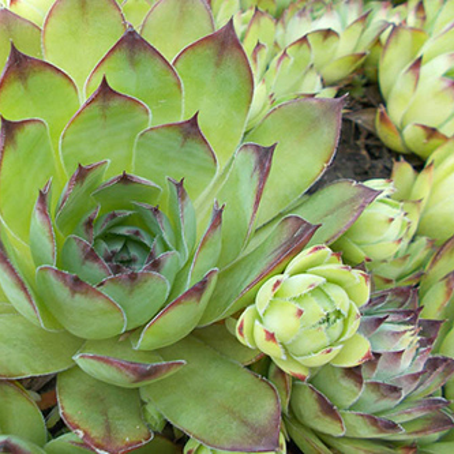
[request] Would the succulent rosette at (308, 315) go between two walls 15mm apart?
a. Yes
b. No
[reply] b
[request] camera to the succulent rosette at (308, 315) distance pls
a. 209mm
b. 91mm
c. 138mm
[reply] a
